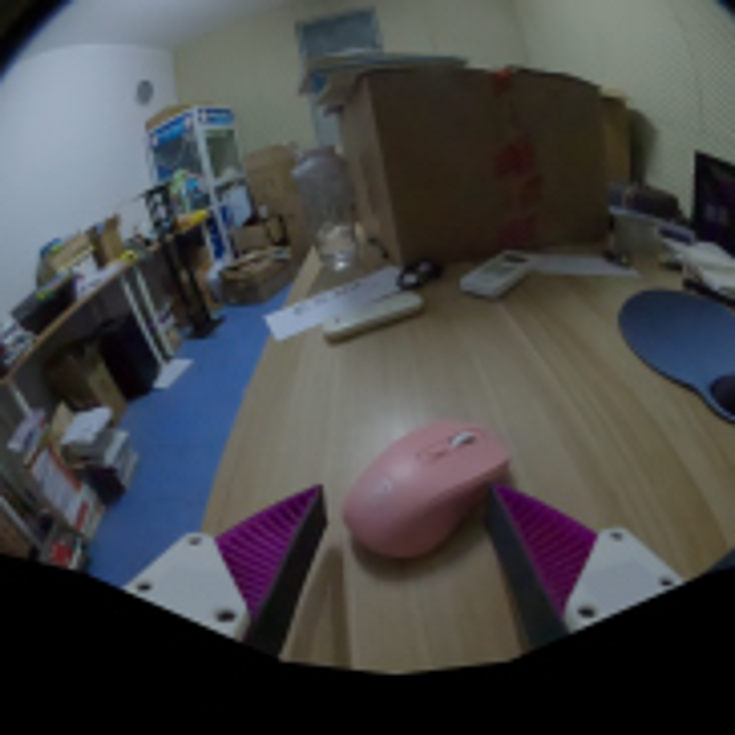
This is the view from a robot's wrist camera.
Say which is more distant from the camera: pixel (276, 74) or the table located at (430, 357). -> pixel (276, 74)
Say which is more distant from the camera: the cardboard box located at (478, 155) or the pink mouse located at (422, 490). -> the cardboard box
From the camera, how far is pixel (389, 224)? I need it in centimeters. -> approx. 50.5 cm
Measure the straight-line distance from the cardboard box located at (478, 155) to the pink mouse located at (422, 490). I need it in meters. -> approx. 0.464 m
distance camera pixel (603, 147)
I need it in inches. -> approx. 16.4 in
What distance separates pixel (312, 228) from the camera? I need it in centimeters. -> approx. 58.4 cm
